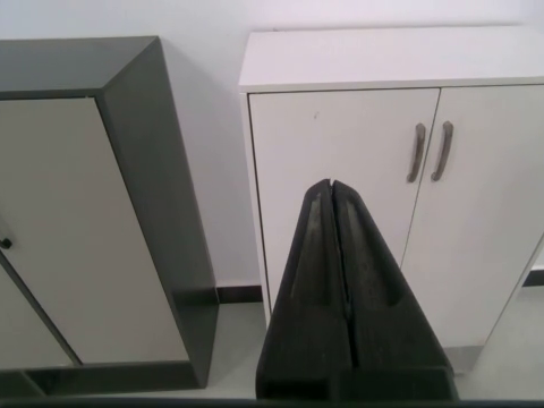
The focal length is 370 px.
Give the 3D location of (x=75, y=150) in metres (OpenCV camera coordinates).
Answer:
(-0.260, -0.071, 0.525)

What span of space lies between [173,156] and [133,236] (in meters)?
0.195

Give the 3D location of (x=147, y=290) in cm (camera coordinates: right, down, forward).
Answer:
(-22.5, 15.8, 70.4)

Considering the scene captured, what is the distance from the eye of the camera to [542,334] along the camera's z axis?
3.327 feet

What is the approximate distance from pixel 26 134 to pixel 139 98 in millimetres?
157

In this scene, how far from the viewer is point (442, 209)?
586 mm

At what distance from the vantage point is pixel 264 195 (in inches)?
22.30

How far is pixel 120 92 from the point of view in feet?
1.737

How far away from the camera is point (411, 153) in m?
0.525

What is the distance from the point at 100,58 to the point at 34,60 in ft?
0.311

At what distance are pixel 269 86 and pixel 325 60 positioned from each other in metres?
0.122

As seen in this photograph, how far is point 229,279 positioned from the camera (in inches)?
43.27

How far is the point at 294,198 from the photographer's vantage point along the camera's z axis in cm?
57.2

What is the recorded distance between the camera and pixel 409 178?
54.7 cm

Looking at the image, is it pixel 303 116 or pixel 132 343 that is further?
pixel 132 343

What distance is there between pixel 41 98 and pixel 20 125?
5.1 centimetres

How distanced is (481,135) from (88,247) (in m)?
0.622

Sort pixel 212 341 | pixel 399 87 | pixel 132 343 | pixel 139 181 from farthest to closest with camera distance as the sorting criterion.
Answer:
pixel 212 341
pixel 132 343
pixel 139 181
pixel 399 87

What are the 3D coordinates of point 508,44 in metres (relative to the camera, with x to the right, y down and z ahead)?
(0.373, -0.252, 0.576)

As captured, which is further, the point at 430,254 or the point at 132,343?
the point at 132,343

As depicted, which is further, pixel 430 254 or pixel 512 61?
pixel 430 254

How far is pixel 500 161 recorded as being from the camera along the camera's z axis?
0.530 m

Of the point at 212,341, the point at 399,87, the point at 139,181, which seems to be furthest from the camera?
the point at 212,341
